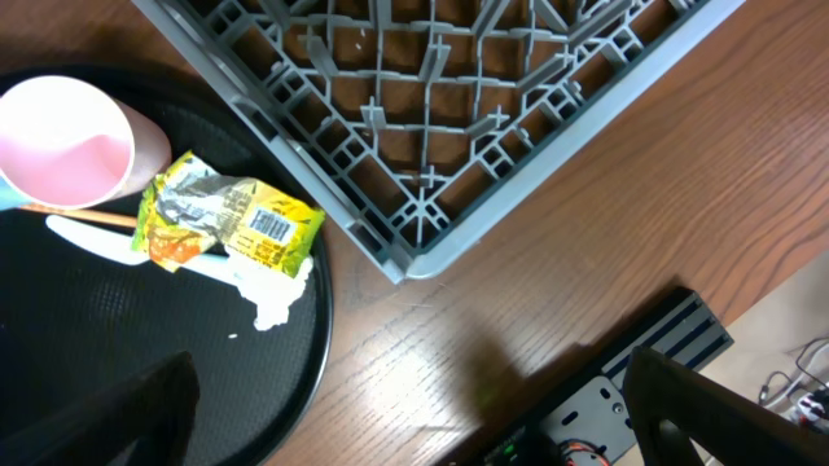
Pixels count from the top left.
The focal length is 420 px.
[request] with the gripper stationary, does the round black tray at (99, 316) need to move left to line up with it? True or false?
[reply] False
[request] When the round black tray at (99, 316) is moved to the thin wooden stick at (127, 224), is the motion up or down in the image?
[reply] Up
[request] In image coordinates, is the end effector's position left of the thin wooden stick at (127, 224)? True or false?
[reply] False
